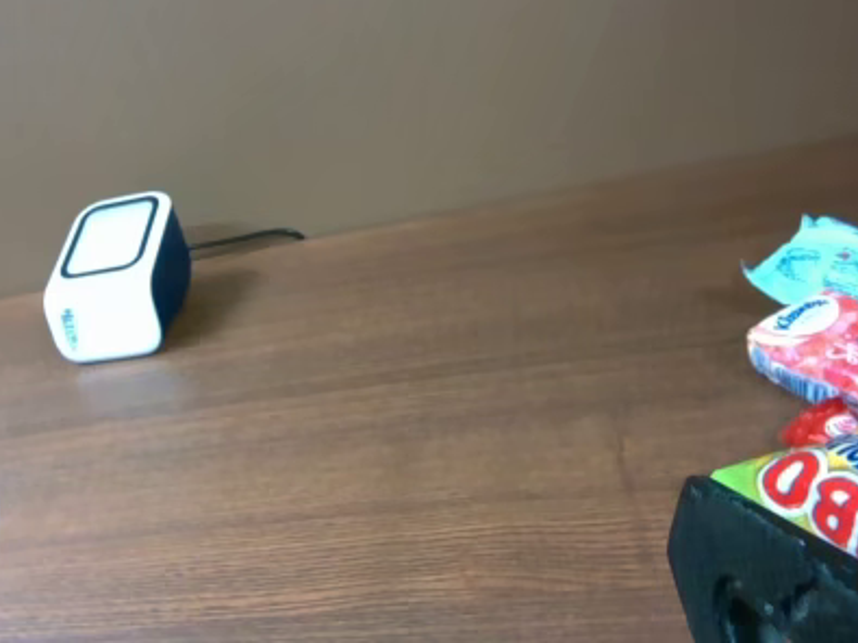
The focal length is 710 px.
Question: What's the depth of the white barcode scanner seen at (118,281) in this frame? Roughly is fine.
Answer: The camera is separated from the white barcode scanner seen at (118,281) by 51 cm.

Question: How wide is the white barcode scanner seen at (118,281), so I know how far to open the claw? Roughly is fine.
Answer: From the image, the width of the white barcode scanner seen at (118,281) is estimated at 11 cm.

